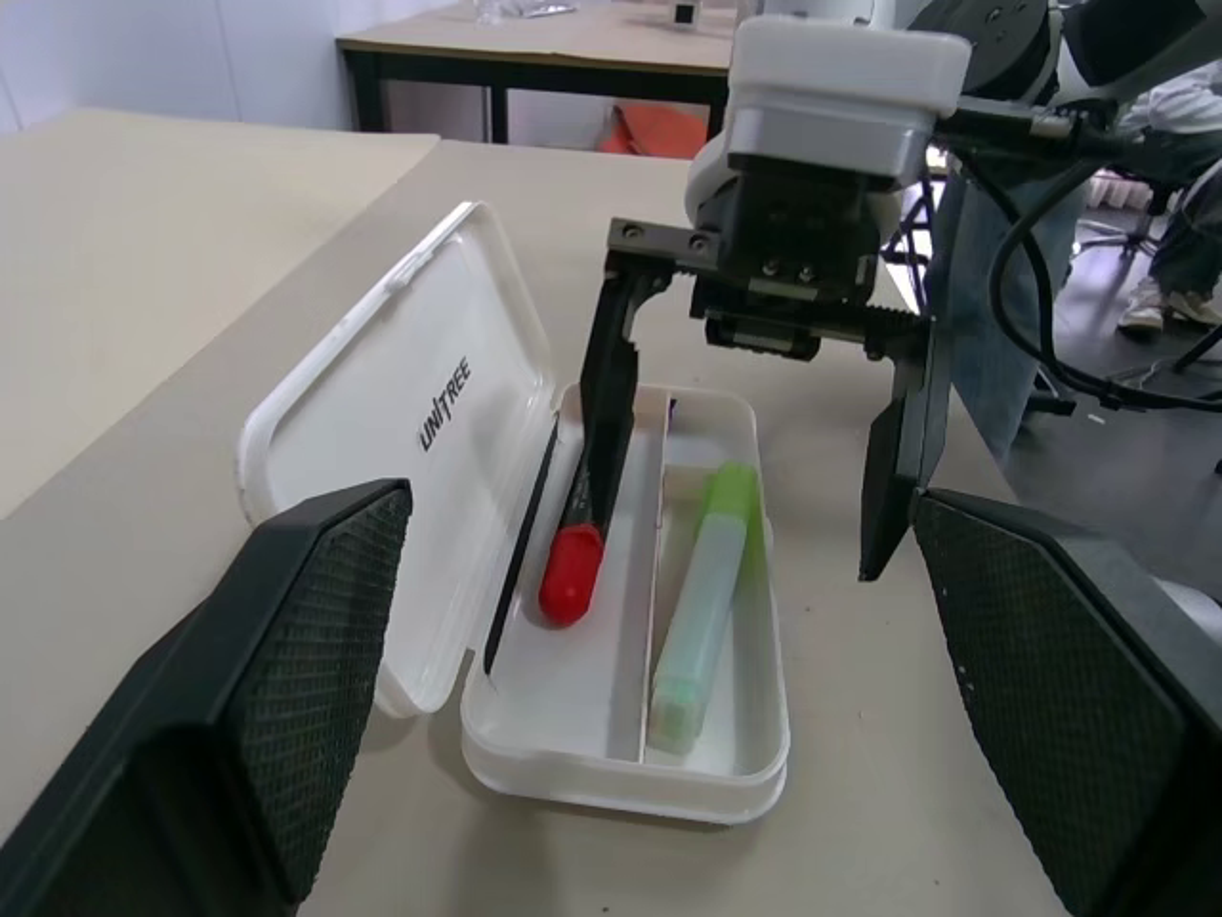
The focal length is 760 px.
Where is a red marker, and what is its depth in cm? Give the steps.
Pixel: (569, 570)
Edges: (556, 535), (603, 548)
Apparent span = sqrt((603 - 556)^2 + (548 - 535)^2) = 49 px
True span ≈ 1.6 cm
Distance from the camera = focal length * true span / apparent span = 760 * 1.6 / 49 = 24.8 cm
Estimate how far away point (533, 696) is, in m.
0.222
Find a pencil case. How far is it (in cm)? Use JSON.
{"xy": [390, 411], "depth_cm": 20.3}
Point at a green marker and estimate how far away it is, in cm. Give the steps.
Pixel: (695, 600)
Edges: (679, 602), (727, 613)
Apparent span = sqrt((727 - 679)^2 + (613 - 602)^2) = 49 px
True span ≈ 1.5 cm
Distance from the camera = focal length * true span / apparent span = 760 * 1.5 / 49 = 23.3 cm
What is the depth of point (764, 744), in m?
0.207
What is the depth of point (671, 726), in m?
0.210
